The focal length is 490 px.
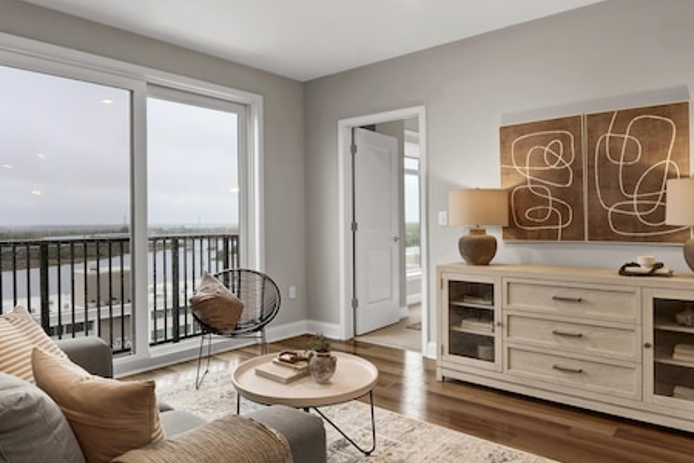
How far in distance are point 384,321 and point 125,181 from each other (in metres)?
2.99

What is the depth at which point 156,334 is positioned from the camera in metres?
4.23

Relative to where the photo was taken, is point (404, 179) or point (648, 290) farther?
point (404, 179)

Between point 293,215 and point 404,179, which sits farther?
point 404,179

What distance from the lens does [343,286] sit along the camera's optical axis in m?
4.81

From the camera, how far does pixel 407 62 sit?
429cm

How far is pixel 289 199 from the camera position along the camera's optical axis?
16.1ft

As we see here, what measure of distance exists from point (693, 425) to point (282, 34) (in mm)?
3617

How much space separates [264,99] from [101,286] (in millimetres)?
2234

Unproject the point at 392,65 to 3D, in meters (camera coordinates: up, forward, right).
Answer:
(1.48, 4.39, 0.40)

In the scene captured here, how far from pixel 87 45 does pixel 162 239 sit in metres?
1.58

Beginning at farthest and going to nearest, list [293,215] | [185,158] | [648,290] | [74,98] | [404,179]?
[404,179] → [293,215] → [185,158] → [74,98] → [648,290]

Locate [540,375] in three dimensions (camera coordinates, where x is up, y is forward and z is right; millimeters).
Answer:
(-907, 3149, 1214)

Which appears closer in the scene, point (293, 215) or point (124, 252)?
point (124, 252)

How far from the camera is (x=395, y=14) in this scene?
135 inches

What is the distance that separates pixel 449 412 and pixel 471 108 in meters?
2.29

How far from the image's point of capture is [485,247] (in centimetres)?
354

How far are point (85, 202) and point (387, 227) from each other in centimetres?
303

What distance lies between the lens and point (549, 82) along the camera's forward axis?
140 inches

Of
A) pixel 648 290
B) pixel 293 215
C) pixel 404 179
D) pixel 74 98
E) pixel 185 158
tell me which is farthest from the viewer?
pixel 404 179

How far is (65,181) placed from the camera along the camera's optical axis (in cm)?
338

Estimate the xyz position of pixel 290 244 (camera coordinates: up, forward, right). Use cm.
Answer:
(-13, 492, -57)

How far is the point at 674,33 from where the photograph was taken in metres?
3.08
